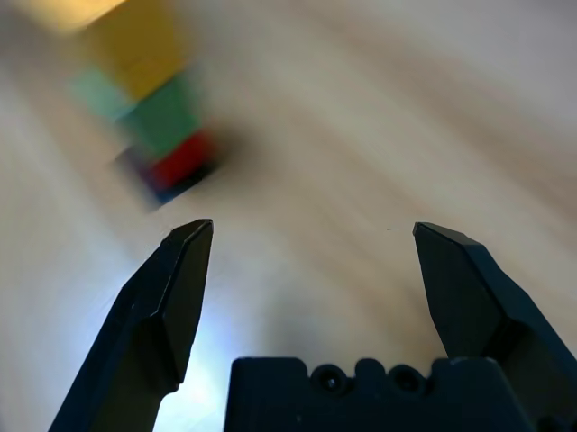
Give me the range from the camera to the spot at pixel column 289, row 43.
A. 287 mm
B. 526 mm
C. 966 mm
A. 287 mm
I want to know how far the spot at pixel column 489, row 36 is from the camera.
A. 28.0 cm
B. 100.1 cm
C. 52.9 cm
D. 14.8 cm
A. 28.0 cm
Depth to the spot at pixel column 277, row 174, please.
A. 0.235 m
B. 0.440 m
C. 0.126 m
A. 0.235 m
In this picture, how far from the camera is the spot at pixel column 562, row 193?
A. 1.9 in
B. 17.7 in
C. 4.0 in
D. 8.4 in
D. 8.4 in
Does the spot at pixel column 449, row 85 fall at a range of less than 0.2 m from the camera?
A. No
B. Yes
A. No
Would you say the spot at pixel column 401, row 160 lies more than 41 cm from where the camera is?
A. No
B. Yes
A. No
